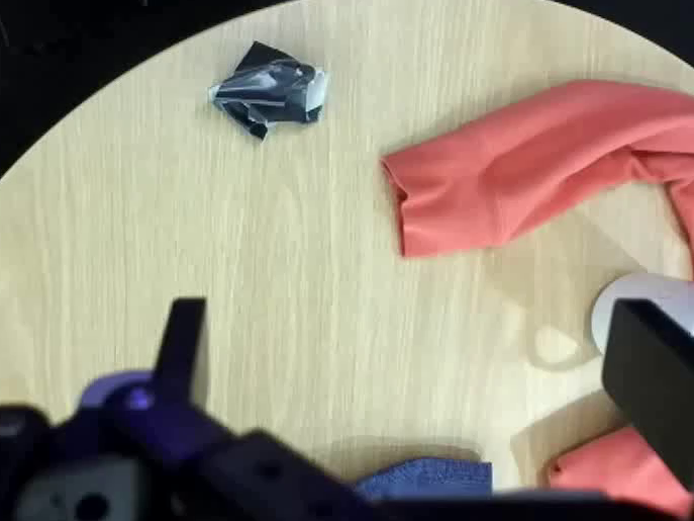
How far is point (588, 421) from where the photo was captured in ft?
2.23

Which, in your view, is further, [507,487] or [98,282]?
[507,487]

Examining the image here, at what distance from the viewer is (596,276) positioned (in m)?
0.66

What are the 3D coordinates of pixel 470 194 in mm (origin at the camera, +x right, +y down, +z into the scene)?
(95, -52, 595)

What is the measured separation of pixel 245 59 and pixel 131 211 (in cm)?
14.2

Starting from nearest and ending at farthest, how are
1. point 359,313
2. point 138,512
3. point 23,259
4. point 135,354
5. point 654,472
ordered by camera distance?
point 138,512
point 23,259
point 135,354
point 359,313
point 654,472

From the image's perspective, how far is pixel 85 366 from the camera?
55.5 centimetres

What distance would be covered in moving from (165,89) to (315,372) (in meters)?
0.25

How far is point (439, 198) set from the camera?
593 mm

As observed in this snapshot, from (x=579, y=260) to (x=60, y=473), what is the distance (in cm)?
59.8

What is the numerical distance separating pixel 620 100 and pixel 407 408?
0.30 m

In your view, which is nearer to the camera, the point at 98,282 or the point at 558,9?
the point at 98,282

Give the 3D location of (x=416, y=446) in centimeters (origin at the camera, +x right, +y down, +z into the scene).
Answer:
(5.7, 15.7, 64.0)

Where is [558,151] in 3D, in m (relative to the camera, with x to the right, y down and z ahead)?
(0.163, -0.086, 0.601)

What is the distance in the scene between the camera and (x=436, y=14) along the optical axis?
58.8cm

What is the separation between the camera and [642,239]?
0.67 m

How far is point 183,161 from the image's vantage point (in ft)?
1.80

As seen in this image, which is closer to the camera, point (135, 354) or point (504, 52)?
point (135, 354)

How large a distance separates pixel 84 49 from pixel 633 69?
93.5cm

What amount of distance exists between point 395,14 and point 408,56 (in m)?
0.03

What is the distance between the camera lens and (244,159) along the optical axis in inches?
22.15

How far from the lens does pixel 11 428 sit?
0.10m

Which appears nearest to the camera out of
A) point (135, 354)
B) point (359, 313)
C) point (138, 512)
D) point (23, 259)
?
point (138, 512)
